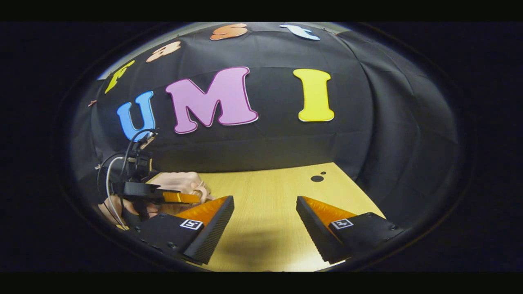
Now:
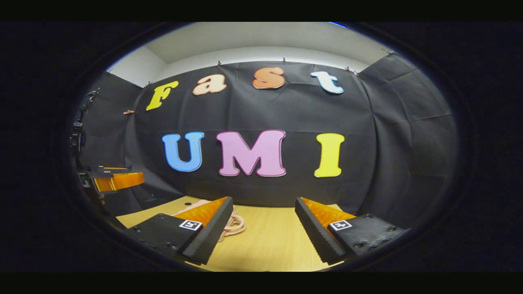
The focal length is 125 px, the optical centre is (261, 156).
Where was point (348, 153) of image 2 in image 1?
[339, 94]
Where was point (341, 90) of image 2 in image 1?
[317, 38]
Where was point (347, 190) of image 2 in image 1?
[345, 143]
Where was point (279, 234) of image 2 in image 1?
[264, 207]
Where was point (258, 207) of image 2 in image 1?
[233, 170]
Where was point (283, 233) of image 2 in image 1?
[270, 205]
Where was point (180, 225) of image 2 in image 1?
on the gripper
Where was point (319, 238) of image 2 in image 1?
on the gripper
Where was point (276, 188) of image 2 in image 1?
[248, 140]
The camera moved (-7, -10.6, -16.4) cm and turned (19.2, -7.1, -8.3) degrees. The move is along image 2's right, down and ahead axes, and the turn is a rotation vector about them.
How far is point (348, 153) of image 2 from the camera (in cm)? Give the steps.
Match in image 1: (339, 94)
Lens distortion: too large to triangulate
Estimated depth ≈ 58.9 cm
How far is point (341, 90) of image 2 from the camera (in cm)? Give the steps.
Match in image 1: (317, 38)
Lens distortion: too large to triangulate
Estimated depth ≈ 53.8 cm
